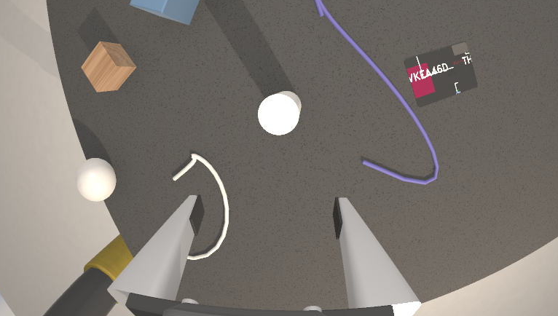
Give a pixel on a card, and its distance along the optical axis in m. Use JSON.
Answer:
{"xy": [441, 73], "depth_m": 0.260}

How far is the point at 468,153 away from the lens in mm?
280

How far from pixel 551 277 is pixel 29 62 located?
3924 millimetres

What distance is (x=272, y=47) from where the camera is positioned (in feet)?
0.897

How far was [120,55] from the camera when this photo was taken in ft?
0.889

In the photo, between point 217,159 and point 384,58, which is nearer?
point 384,58

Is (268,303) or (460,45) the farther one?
(268,303)

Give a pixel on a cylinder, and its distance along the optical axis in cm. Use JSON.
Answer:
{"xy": [280, 113], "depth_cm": 20.7}

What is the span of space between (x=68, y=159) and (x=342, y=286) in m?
1.649

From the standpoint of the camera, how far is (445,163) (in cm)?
28.7

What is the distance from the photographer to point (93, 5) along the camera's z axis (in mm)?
273

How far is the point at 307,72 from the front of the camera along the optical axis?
0.909 feet

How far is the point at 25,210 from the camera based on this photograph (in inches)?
58.69

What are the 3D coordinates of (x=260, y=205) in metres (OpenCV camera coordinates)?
(-0.022, 0.056, 0.322)

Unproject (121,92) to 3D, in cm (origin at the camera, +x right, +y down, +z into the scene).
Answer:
(-19.7, -8.1, 30.2)

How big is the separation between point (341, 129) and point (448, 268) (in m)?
0.260

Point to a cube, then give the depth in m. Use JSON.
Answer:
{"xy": [108, 66], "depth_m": 0.253}

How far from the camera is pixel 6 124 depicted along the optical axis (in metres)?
1.313

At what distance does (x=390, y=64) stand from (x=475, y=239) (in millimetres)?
268

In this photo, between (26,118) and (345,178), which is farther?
(26,118)

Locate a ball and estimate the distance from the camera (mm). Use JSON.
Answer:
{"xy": [95, 179], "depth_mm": 284}
